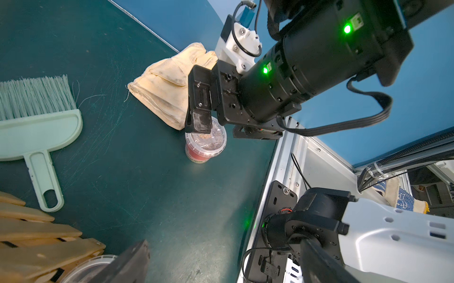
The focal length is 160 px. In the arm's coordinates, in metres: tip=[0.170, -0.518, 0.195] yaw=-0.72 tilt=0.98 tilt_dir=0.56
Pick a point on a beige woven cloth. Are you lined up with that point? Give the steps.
Beige woven cloth: pixel (159, 87)
Spot straight below the gripper: (178, 238)
Gap right in the image ≈ -0.068 m
Gap up in the image ≈ 0.248 m
Image right, in the arm's axes = (cos(yaw), sin(yaw)) = (cos(-0.72), sin(-0.72)) = (0.752, -0.659)
Image up, in the arm's axes = (-sin(yaw), cos(yaw)) = (0.659, 0.752)
Move = gap right × image right + gap up × image up = -0.068 × (0.752, -0.659) + 0.248 × (0.659, 0.752) = (0.112, 0.231) m
Goal = tip + move = (0.170, -0.518) + (0.112, 0.231) = (0.282, -0.287) m
Distance to move = √(0.112² + 0.231²) = 0.257 m
Lined up (within 0.02 m)? 0.257 ≥ 0.02, so no
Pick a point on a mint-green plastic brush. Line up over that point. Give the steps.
Mint-green plastic brush: pixel (40, 114)
Spot straight below the gripper: (178, 238)
Gap right in the image ≈ -0.213 m
Gap up in the image ≈ 0.152 m
Image right, in the arm's axes = (cos(yaw), sin(yaw)) = (cos(-0.72), sin(-0.72)) = (0.752, -0.659)
Image up, in the arm's axes = (-sin(yaw), cos(yaw)) = (0.659, 0.752)
Move = gap right × image right + gap up × image up = -0.213 × (0.752, -0.659) + 0.152 × (0.659, 0.752) = (-0.060, 0.255) m
Goal = tip + move = (0.170, -0.518) + (-0.060, 0.255) = (0.110, -0.263) m
Distance to move = √((-0.060)² + 0.255²) = 0.262 m
Lined up already (within 0.02 m)? 0.262 ≥ 0.02, so no
